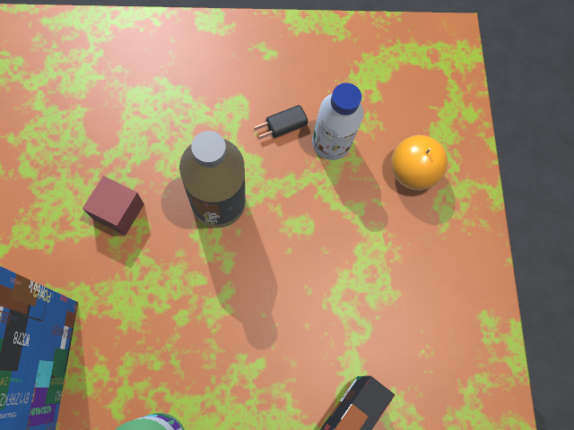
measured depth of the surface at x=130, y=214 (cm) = 60.7
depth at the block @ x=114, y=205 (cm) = 58.9
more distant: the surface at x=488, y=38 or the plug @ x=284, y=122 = surface at x=488, y=38
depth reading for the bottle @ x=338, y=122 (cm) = 58.1
